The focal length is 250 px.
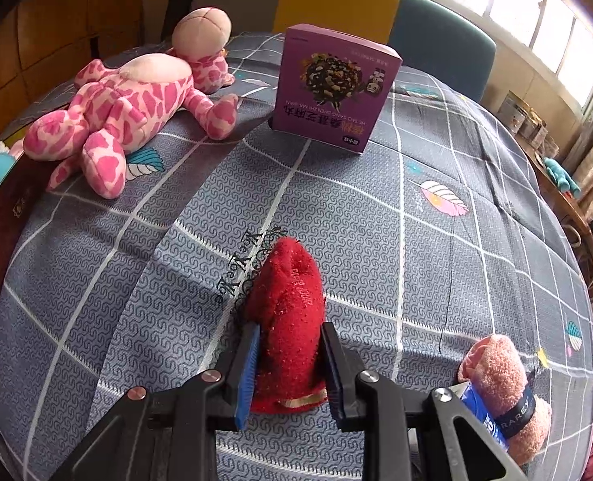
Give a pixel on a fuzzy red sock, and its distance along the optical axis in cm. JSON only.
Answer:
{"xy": [286, 324], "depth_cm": 10.1}

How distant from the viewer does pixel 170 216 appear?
0.157 meters

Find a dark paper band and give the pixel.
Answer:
(516,415)

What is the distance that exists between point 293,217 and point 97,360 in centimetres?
16.1

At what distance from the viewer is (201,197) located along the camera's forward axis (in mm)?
157

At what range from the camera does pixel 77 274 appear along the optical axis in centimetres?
11.7

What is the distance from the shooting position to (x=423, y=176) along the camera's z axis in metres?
0.254

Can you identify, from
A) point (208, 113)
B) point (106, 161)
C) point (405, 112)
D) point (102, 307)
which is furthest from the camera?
point (405, 112)

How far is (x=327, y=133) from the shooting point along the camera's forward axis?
238 mm

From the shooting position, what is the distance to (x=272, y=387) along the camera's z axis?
90mm

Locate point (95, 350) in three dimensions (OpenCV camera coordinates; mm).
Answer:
(-113, 59, 96)

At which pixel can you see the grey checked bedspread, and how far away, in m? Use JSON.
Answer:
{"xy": [375, 243], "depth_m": 0.182}

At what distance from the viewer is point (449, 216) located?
0.736 feet

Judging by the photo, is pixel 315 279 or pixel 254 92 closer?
pixel 315 279

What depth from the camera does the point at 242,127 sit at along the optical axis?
0.758ft

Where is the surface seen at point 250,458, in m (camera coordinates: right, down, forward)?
(-0.021, 0.101, 0.081)

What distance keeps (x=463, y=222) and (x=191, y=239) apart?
26.0 cm

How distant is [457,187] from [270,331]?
0.285 meters

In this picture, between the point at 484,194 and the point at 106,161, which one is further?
the point at 484,194

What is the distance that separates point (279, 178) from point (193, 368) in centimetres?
15.4

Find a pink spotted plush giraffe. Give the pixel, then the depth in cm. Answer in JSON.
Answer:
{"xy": [132, 113], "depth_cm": 15.1}
